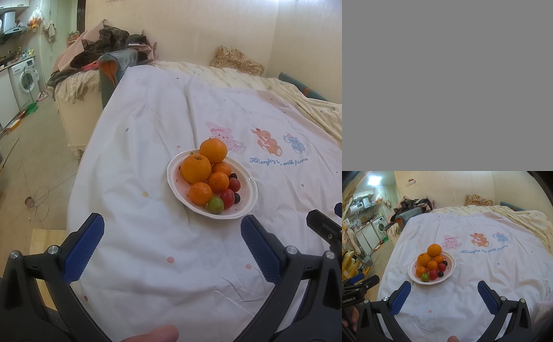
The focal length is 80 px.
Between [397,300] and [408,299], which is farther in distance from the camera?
[408,299]

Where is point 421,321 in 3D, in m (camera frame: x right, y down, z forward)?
(-0.063, 0.177, 0.168)

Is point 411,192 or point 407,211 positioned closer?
point 407,211

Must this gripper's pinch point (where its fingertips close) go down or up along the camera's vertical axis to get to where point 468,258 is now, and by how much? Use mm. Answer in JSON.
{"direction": "up", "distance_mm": 38}

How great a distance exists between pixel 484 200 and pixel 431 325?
192.4cm

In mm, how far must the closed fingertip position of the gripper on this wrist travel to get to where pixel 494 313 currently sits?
92

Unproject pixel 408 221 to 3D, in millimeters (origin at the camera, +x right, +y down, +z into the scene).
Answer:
(-286, -299, 563)

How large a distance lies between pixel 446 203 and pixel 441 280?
5.231 ft

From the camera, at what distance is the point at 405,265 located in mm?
349

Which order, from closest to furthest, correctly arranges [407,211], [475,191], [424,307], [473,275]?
[424,307] → [473,275] → [407,211] → [475,191]

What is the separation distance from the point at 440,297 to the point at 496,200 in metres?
2.000

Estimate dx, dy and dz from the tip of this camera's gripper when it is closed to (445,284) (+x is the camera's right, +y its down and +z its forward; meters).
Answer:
(0.005, 0.053, 0.145)

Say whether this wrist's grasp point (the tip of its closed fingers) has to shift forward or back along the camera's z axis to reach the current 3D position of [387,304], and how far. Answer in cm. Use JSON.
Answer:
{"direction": "back", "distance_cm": 7.4}

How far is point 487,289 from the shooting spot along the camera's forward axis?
0.080 meters

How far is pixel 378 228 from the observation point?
1826 mm

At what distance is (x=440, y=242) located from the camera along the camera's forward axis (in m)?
0.458

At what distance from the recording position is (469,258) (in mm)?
335

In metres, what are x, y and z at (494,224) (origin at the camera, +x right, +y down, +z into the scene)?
(0.421, -0.288, 0.550)

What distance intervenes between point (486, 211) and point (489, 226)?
21.33 inches

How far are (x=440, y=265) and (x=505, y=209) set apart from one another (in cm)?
120.0

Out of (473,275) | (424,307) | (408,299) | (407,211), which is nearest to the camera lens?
(424,307)

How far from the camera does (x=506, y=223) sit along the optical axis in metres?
0.540

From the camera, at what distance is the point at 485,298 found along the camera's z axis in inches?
3.13

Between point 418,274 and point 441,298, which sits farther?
point 418,274

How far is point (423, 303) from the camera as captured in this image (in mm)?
222

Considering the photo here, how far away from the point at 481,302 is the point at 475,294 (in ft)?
0.116

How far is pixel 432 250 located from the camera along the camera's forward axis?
0.342 metres
